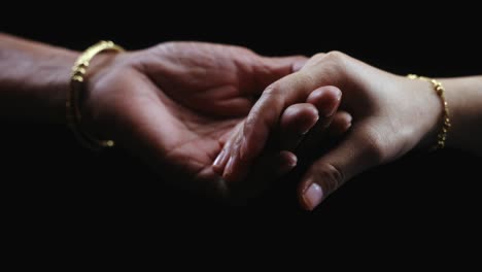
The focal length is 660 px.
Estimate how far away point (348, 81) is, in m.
0.330
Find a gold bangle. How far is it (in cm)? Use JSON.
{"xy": [77, 94], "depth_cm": 42.5}
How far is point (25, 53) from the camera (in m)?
0.465
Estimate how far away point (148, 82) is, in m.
0.425
